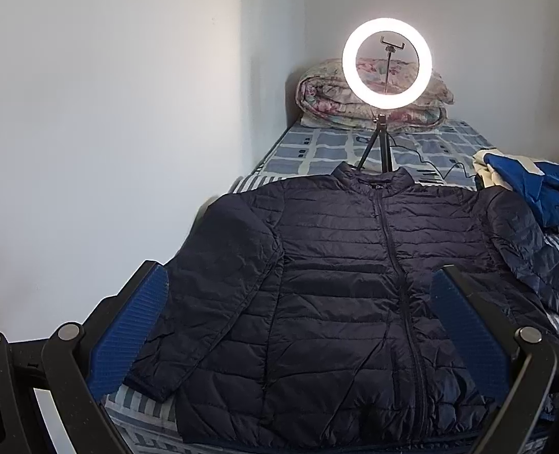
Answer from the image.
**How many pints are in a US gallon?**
8 pints

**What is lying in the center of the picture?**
A dark quilted jacket

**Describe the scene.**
A dark quilted jacket is spread out on a bed with patterned bedding, against pale walls. Behind it, a lit lamp stands on a tripod in front of a folded floral quilt, with blue and cream fabric off to the right. The gripper's two blue-padded fingers reach in from the lower corners.

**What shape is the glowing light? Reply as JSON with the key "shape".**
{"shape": "ring"}

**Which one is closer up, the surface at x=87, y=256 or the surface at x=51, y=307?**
surface at x=51, y=307

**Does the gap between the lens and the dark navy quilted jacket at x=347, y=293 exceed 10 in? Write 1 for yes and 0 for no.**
1

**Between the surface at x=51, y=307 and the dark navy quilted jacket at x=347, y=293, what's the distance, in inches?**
17.2

